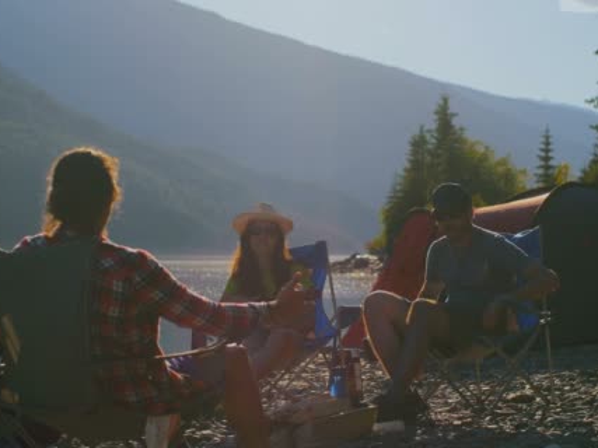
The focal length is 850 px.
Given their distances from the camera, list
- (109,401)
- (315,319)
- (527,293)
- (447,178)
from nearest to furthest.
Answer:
(109,401)
(527,293)
(315,319)
(447,178)

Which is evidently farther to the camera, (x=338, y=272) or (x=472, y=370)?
(x=338, y=272)

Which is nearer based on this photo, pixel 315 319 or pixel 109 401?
pixel 109 401

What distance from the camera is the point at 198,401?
3.05m

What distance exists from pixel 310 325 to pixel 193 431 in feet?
3.39

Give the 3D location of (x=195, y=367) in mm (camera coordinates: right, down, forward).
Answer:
(-405, 561, 3300)

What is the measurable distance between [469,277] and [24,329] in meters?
2.84

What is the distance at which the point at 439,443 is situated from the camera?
431 centimetres

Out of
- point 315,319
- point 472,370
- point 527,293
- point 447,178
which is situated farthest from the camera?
point 447,178

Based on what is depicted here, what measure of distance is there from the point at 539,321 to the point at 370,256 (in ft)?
178

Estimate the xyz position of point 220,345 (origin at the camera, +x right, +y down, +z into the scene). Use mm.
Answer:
(-284, 439, 3060)

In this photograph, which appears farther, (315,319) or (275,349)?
(315,319)

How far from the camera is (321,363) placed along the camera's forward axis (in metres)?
9.03

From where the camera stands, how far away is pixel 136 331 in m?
2.89

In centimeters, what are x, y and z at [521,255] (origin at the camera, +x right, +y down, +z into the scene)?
(126, 18, 479)

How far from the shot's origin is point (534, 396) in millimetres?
5465

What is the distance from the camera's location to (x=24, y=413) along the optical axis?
2.93 meters

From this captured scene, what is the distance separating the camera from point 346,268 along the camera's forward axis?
58.5 metres

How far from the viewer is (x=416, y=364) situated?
4.50 meters

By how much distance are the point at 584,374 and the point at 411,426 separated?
2.25 metres

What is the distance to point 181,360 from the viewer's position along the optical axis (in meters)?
3.49

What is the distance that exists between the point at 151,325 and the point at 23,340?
433 mm

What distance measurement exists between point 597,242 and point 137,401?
6.49 meters
